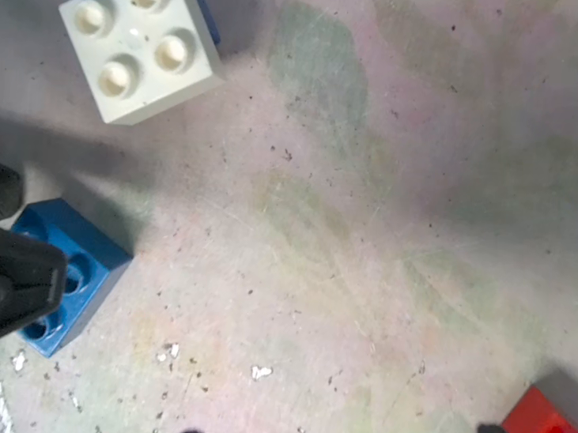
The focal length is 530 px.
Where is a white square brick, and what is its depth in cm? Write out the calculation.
Pixel: (139, 32)
Opposite edges: (83, 67), (202, 18)
Span in pixels = √((202 - 83)² + (67 - 18)²) = 129 px
Actual span ≈ 3.4 cm
Distance = focal length · actual span / span in pixels = 530 · 3.4 / 129 = 14.0 cm
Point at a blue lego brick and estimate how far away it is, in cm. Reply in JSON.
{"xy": [49, 222], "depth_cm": 16.2}
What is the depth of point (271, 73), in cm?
18.2
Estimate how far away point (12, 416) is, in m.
0.182
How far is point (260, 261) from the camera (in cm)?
18.2
